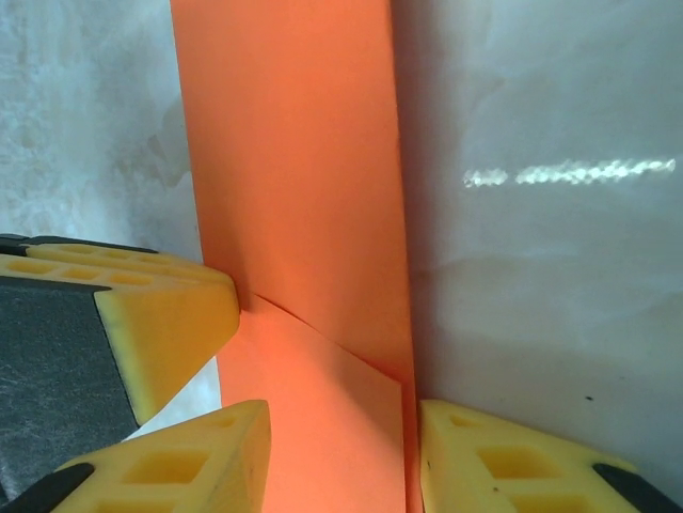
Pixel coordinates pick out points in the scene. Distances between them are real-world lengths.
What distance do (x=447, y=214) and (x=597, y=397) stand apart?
0.040m

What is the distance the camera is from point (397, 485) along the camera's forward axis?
9.3 centimetres

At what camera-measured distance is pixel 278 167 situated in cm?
10.3

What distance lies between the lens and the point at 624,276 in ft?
0.204

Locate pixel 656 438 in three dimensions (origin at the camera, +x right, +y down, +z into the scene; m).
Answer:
(0.048, 0.027, 0.063)

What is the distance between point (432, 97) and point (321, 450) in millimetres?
92

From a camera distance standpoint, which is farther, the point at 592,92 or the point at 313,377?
the point at 313,377

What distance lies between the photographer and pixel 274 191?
106 millimetres

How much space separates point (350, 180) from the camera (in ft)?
0.290

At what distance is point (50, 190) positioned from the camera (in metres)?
0.275

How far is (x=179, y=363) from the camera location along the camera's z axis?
0.105m

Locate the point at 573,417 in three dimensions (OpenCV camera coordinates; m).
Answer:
(0.040, 0.027, 0.071)

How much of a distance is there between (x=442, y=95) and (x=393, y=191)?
0.019 metres

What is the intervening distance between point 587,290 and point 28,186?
379 mm

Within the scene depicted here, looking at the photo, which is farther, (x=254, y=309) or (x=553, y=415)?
(x=254, y=309)

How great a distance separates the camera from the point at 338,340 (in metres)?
0.099

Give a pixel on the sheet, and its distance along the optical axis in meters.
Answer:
(299, 171), 0.099 meters

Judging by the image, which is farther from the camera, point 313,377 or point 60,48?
point 60,48
